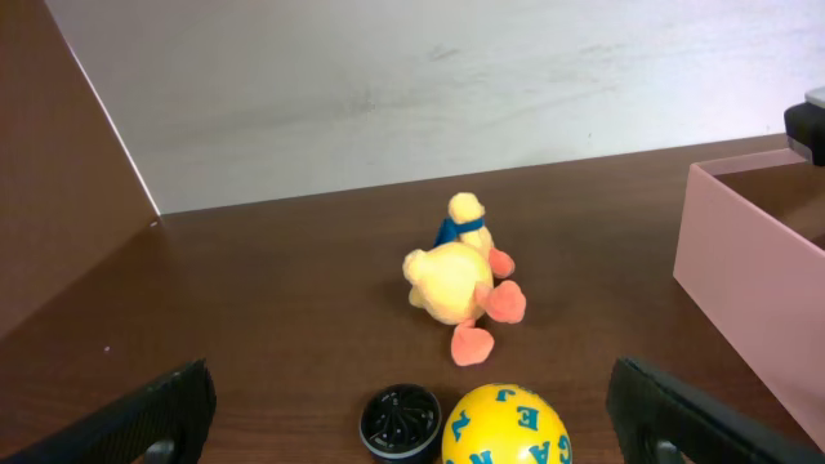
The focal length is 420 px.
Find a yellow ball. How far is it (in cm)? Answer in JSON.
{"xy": [505, 429], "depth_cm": 20.8}
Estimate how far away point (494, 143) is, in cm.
60.2
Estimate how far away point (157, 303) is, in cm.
47.5
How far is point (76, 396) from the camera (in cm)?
36.6
